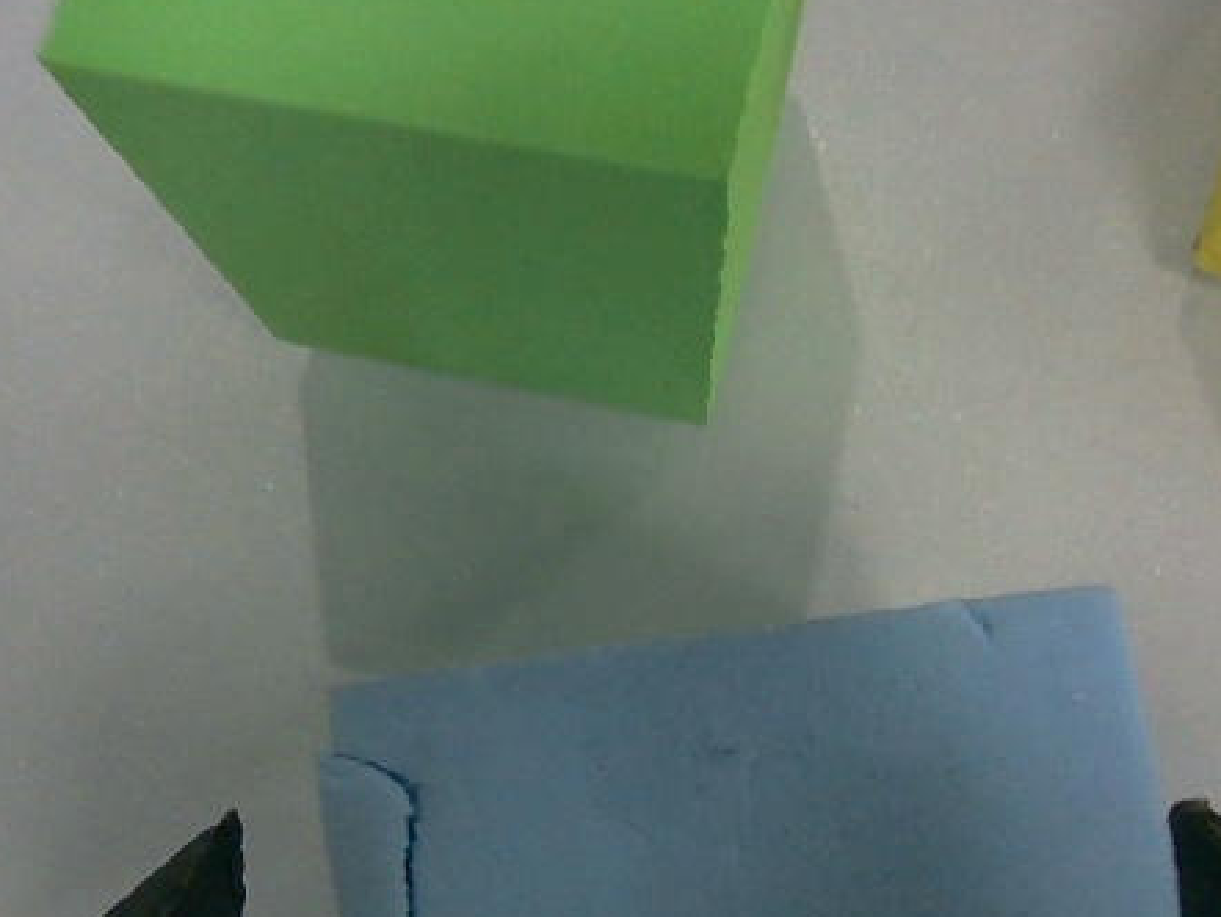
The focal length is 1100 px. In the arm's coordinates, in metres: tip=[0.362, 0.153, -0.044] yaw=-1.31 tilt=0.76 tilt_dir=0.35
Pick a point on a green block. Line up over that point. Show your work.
Green block: at (440, 142)
Spot straight below the gripper: (652, 839)
Gap right in the image ≈ -0.018 m
Gap up in the image ≈ 0.058 m
Image right, in the arm's axes = (cos(yaw), sin(yaw)) = (cos(-1.31), sin(-1.31)) = (0.258, -0.966)
Image up, in the arm's axes = (-sin(yaw), cos(yaw)) = (0.966, 0.258)
Move = gap right × image right + gap up × image up = -0.018 × (0.258, -0.966) + 0.058 × (0.966, 0.258) = (0.051, 0.032) m
Goal = tip + move = (0.362, 0.153) + (0.051, 0.032) = (0.413, 0.185) m
Length of the move = √(0.051² + 0.032²) = 0.060 m
Lined up already (within 0.02 m)? 0.060 ≥ 0.02, so no
